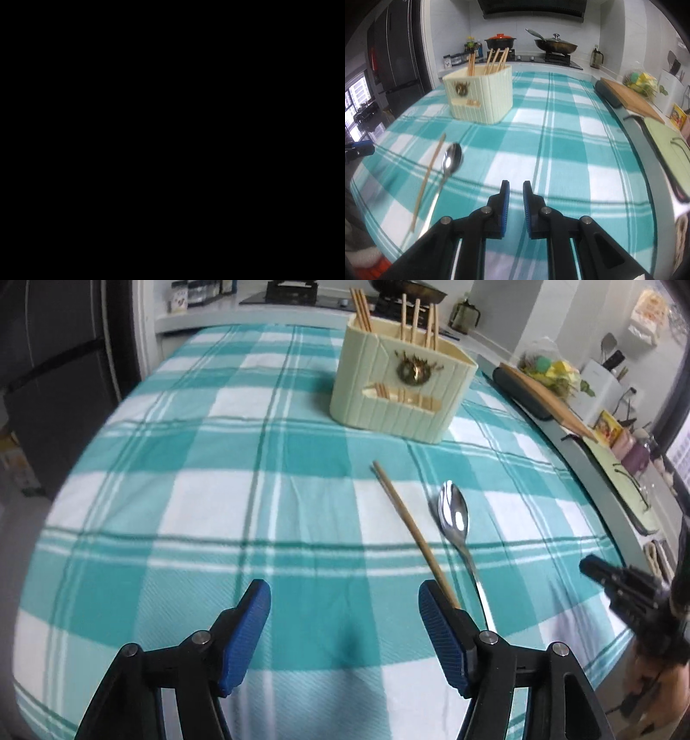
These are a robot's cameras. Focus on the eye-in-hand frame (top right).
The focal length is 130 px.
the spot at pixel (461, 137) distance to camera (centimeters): 28.2
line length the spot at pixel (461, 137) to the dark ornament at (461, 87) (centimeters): 11.6
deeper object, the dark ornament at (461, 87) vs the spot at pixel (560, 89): spot at pixel (560, 89)
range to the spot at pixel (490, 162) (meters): 0.235
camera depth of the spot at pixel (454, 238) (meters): 0.060
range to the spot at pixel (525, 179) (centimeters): 21.0
